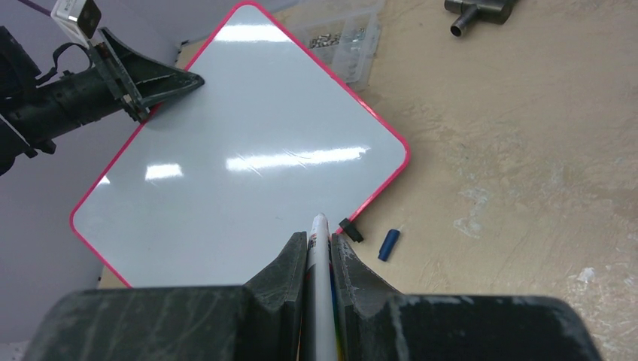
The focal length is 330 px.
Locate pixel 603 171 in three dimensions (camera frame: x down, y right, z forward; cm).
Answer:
(-1.4, 27.9, 32.3)

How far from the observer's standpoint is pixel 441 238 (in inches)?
15.04

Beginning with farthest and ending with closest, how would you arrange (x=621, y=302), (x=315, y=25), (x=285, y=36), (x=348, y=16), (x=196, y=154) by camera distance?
(x=315, y=25) > (x=348, y=16) > (x=196, y=154) > (x=285, y=36) > (x=621, y=302)

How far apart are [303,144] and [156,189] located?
0.698 feet

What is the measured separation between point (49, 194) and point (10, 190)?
0.061 meters

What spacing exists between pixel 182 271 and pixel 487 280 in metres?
0.387

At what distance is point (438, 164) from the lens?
0.413 meters

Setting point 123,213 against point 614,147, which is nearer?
point 614,147

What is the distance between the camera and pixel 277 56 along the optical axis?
401mm

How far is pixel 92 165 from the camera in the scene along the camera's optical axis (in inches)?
30.13

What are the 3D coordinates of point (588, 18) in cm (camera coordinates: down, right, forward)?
(-19.5, 30.9, 37.8)

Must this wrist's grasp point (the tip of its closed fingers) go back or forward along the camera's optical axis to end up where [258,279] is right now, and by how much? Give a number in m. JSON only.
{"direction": "back", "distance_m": 0.059}

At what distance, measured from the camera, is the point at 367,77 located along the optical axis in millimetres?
515

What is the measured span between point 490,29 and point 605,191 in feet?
0.828

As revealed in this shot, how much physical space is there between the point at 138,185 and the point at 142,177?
1.3 centimetres

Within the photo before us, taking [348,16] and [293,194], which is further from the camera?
[348,16]

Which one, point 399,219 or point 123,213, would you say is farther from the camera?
point 123,213

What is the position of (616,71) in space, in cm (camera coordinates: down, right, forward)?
(-12.2, 31.3, 34.6)

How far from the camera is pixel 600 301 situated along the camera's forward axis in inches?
11.54

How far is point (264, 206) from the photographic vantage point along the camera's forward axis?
423mm

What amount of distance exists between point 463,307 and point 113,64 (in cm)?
46.8

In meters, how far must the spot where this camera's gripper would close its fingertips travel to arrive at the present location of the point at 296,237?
0.019

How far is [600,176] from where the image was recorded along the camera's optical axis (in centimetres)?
32.3

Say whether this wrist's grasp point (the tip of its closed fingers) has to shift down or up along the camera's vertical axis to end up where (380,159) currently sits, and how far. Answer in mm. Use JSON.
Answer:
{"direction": "up", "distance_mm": 57}

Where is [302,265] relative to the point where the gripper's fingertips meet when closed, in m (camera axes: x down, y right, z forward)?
(-0.002, -0.005, -0.049)

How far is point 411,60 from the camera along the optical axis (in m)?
0.487

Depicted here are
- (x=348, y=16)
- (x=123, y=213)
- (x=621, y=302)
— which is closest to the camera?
(x=621, y=302)
